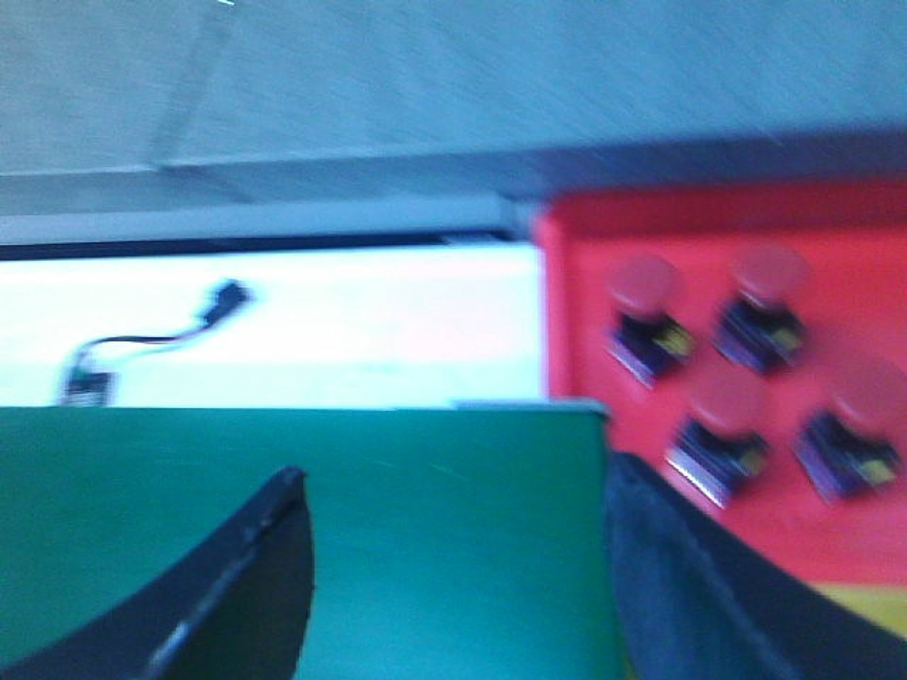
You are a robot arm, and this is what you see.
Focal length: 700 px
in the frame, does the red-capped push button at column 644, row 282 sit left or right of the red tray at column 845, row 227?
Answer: left
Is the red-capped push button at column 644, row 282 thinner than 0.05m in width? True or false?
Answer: true
